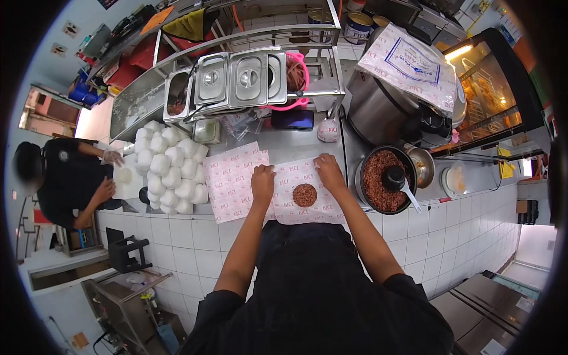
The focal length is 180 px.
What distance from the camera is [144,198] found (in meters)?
0.70

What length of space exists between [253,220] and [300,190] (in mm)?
208

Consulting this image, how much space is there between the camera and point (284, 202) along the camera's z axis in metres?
0.69

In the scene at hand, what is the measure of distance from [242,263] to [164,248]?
176.3 cm

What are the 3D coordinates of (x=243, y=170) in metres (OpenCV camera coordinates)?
(-0.159, -0.030, 0.704)

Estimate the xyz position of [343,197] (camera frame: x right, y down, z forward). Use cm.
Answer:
(18.0, 6.0, 53.1)

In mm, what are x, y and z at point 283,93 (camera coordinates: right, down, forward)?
(-1, -231, 461)

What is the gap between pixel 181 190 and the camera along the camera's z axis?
617 mm

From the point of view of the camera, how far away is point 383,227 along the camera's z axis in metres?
1.44

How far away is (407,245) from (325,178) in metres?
1.51

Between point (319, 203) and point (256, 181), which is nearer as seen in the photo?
point (256, 181)

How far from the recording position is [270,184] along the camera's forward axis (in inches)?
24.44

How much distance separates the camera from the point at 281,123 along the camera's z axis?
2.421ft

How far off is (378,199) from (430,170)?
34.0cm

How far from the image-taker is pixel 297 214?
25.94 inches

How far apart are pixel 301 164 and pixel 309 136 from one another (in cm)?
11.7

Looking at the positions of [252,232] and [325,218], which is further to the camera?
[325,218]

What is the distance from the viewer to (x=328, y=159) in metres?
0.61

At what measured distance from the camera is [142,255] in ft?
4.98

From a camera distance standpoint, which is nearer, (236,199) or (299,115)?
(236,199)

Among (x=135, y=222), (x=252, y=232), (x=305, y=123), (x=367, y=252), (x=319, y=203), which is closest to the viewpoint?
(x=367, y=252)

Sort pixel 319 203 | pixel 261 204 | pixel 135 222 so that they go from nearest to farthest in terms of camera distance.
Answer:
1. pixel 261 204
2. pixel 319 203
3. pixel 135 222

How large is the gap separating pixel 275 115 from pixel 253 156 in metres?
0.20
